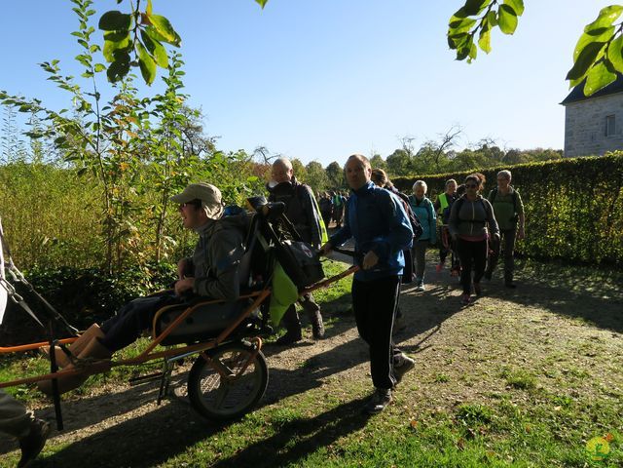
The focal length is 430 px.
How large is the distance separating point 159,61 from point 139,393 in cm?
327

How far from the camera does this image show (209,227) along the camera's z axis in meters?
3.39

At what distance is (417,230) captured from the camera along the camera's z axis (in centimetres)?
585

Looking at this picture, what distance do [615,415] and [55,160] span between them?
8321 millimetres

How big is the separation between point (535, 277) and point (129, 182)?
814 cm

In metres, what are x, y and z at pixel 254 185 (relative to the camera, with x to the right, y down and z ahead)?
(-1.02, -0.86, 7.64)

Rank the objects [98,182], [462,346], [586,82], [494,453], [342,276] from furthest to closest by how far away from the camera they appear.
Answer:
[98,182] > [462,346] > [342,276] > [494,453] > [586,82]

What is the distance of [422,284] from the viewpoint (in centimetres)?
841

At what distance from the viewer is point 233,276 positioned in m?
3.12

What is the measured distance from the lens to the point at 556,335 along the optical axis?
5.47m

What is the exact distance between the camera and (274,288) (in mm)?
3414

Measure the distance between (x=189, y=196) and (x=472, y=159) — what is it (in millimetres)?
39631

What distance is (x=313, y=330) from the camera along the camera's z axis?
553 cm

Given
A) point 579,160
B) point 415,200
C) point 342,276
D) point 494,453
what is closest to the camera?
point 494,453

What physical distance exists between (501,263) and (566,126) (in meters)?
35.0

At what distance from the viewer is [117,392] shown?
13.6ft

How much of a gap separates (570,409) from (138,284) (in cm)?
504

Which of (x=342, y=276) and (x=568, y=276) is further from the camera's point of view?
(x=568, y=276)

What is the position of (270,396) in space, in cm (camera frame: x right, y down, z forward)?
(-39, 153, 403)

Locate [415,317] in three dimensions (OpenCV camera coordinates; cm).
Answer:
(156, 125, 643)

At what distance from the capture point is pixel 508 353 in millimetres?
4926

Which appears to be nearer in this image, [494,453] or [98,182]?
[494,453]
